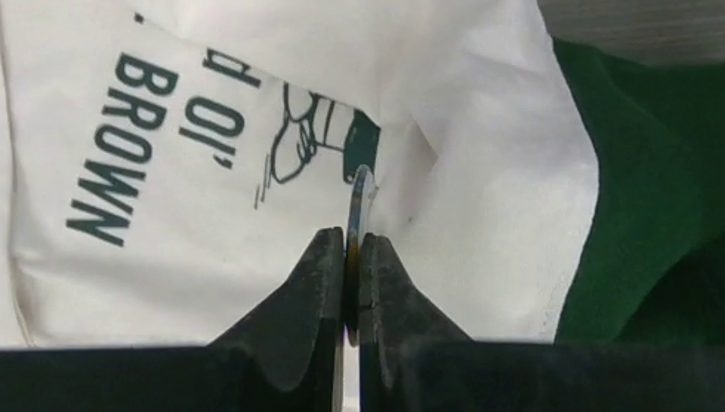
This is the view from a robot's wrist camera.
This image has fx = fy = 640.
Prompt: Straight-line distance, point x=147, y=328 to point x=93, y=205? Report lengths in cm. No need to be exact. Digits only.
Response: 6

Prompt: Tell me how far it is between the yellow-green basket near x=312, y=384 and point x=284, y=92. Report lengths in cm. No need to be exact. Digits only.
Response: Not visible.

Prompt: Depth of point x=660, y=101 from the viewer? Report lengths in cm. No need to be exact. Digits only.
Response: 24

Prompt: Please report the distance between the lens and the cream garment near x=178, y=34. Report lengths in cm. No need to be exact. Digits only.
Response: 29

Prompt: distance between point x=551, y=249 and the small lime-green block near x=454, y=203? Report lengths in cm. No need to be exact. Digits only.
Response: Small lime-green block not visible.

